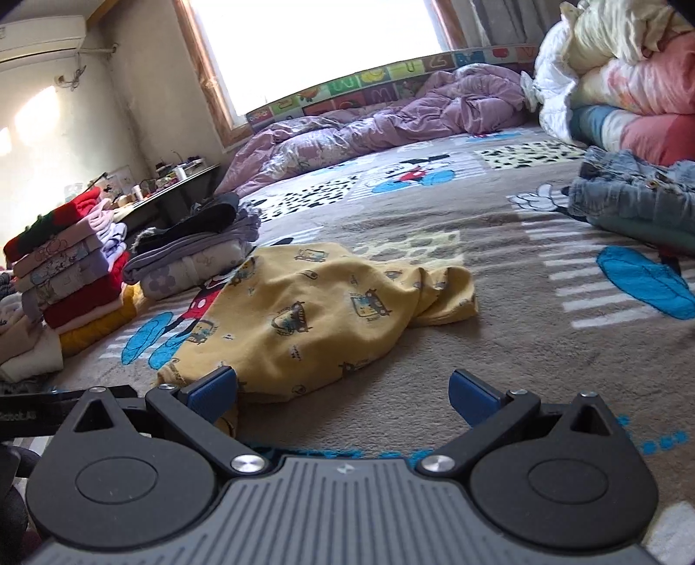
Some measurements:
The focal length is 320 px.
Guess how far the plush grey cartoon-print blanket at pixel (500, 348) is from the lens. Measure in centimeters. 21.1 cm.
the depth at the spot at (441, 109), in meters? 1.231 m.
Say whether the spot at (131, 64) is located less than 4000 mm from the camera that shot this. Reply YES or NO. YES.
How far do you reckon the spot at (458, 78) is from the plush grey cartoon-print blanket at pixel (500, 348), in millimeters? 1501 mm.
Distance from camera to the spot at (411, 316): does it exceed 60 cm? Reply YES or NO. NO.
